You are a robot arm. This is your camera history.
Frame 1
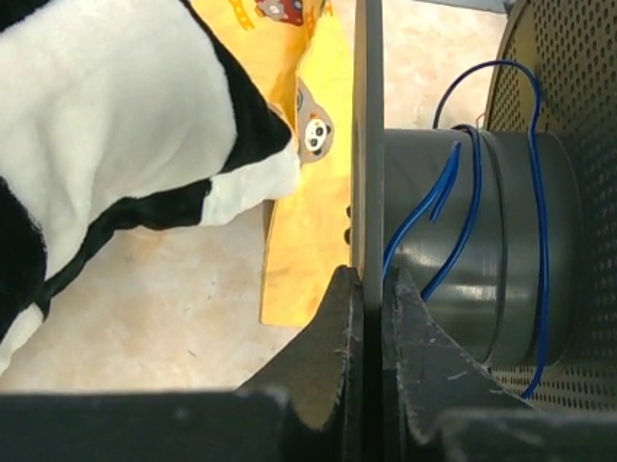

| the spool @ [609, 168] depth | 0.15 metres. |
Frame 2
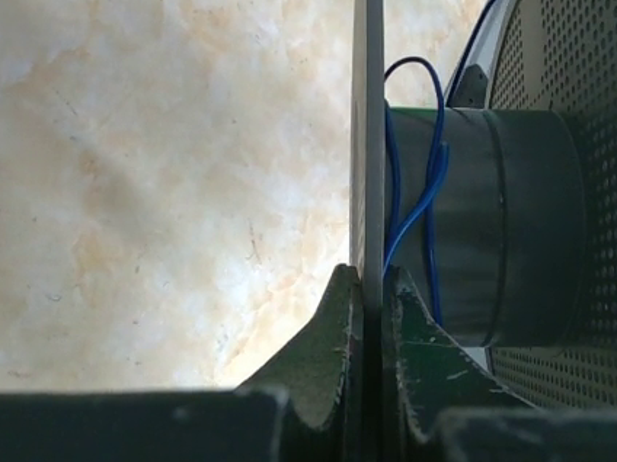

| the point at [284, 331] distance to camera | 0.44 metres. |
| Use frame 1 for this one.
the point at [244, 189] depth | 0.47 metres. |
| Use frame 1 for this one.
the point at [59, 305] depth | 0.45 metres. |
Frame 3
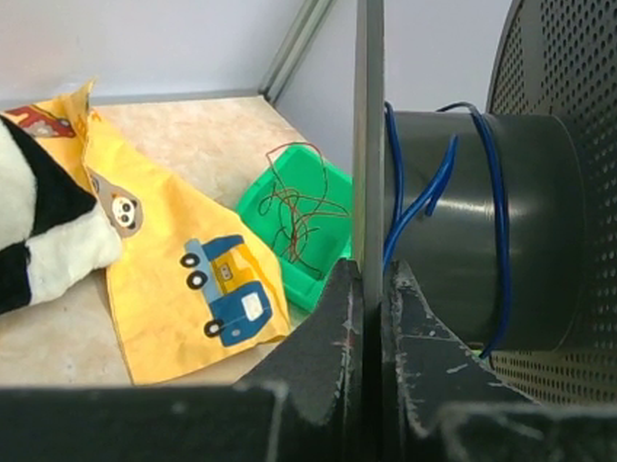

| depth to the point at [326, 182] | 0.73 metres. |
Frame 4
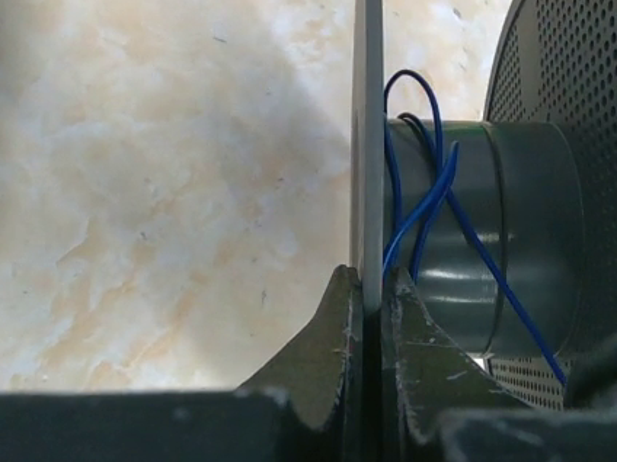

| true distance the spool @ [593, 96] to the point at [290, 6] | 0.25 metres. |
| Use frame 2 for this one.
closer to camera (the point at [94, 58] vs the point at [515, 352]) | The point at [515, 352]. |
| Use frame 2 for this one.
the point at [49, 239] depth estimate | 0.33 metres. |
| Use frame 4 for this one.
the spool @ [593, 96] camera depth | 0.16 metres. |
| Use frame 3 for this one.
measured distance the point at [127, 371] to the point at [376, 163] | 0.44 metres. |
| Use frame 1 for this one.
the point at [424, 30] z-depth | 0.72 metres. |
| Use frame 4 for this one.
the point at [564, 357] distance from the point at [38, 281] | 0.25 metres. |
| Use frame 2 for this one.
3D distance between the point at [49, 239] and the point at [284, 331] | 0.17 metres. |
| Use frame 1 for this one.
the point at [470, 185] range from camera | 0.17 metres. |
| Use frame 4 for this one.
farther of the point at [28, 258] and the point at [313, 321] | The point at [28, 258]. |
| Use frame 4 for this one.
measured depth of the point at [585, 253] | 0.17 metres. |
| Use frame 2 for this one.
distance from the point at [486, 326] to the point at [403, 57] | 0.44 metres. |
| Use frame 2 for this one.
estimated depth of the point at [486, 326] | 0.17 metres. |
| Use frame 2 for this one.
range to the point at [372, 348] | 0.10 metres. |
